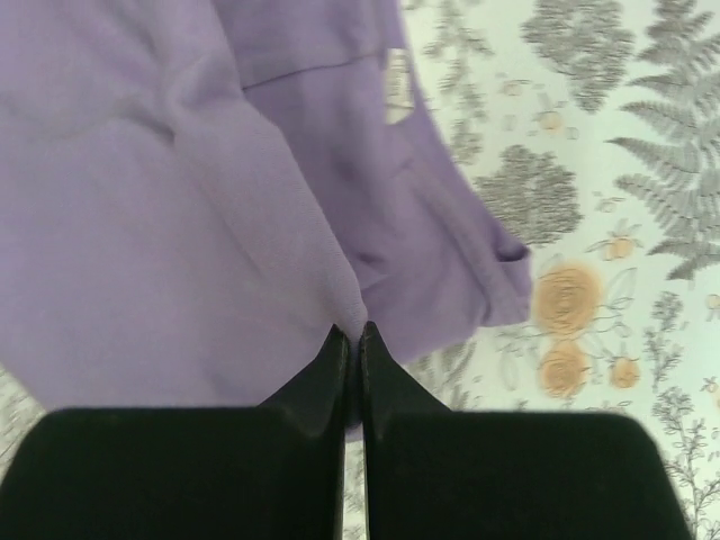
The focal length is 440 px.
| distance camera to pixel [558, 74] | 23 centimetres |
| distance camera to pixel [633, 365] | 25 centimetres |
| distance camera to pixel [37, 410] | 23 centimetres |
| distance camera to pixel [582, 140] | 23 centimetres |
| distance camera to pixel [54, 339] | 21 centimetres |
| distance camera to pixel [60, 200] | 20 centimetres |
